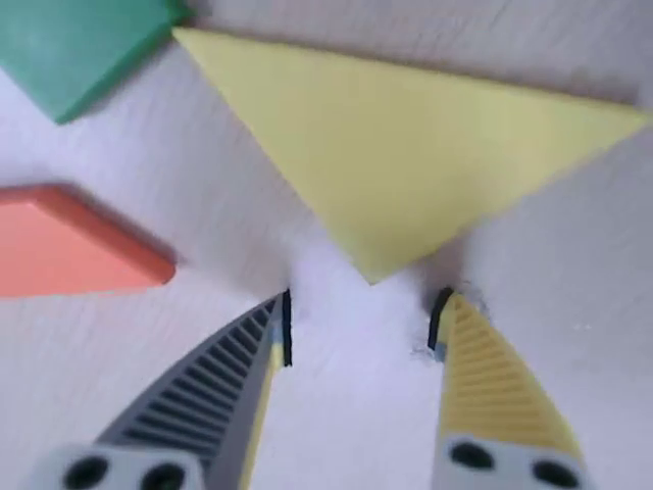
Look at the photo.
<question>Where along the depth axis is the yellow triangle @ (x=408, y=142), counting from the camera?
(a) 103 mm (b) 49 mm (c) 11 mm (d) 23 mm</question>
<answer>a</answer>
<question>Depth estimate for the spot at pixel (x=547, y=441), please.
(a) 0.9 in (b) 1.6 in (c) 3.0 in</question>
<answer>c</answer>
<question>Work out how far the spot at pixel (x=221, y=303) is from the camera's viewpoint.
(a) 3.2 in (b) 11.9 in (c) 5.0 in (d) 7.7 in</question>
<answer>c</answer>
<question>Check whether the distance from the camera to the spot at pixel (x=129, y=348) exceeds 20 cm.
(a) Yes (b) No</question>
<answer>b</answer>
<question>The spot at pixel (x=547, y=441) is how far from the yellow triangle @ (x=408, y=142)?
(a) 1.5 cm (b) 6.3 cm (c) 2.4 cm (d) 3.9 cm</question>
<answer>b</answer>
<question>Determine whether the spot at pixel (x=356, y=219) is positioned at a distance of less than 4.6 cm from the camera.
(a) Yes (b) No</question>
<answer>b</answer>
